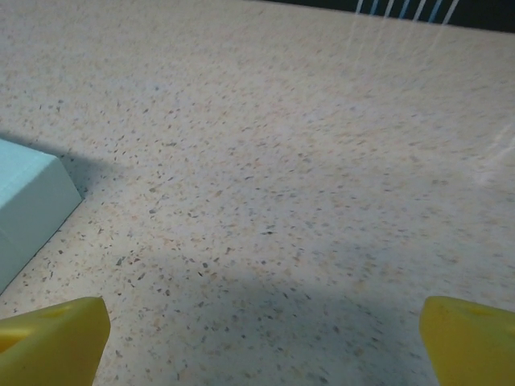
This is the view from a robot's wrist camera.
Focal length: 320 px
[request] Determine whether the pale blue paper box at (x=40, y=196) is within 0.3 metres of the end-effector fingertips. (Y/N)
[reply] Y.
